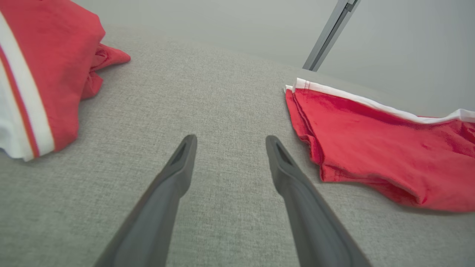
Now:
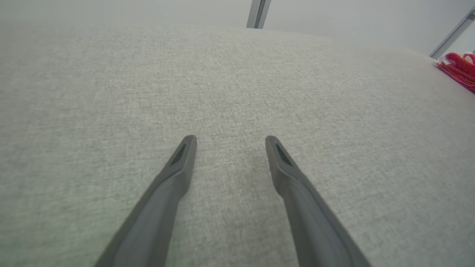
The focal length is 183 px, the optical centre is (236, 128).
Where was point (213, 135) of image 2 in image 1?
[273, 132]
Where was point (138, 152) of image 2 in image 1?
[233, 129]
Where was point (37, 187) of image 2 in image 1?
[188, 130]
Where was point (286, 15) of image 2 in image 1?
[341, 63]
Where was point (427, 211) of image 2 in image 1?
[404, 222]
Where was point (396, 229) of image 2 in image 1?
[375, 220]
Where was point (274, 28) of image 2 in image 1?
[327, 72]
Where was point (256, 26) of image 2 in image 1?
[312, 67]
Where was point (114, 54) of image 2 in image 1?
[220, 73]
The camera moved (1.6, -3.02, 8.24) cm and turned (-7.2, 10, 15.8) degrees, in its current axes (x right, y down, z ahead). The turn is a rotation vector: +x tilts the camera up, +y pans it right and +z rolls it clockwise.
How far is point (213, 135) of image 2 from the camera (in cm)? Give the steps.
Same point in image 1: (273, 132)
Lens distortion: small
Corrected for the turn = (273, 132) rotated by (7.2, -10, -15.8) degrees = (238, 104)
Parallax in y = 104 - 135 = -31 px
Pixels from centre = 104 - 128 = -24 px
Depth = (focal length × move down - pixels from centre × move ahead) / parallax = (183 × (-3.02) - (-24) × 8.24) / (-31) = (-552.66 - (-197.76)) / (-31) = -354.9 / (-31) = 11.4 cm
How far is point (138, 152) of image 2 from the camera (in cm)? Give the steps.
Same point in image 1: (233, 129)
Lens distortion: small
Corrected for the turn = (233, 129) rotated by (7.2, -10, -15.8) degrees = (198, 111)
Parallax in x = 198 - 138 = 60 px
Pixels from centre = 198 - 236 = -38 px
Depth = (focal length × move right - pixels from centre × move ahead) / parallax = (183 × 1.6 - (-38) × 8.24) / 60 = (292.8 - (-313.12)) / 60 = 605.92 / 60 = 10.1 cm
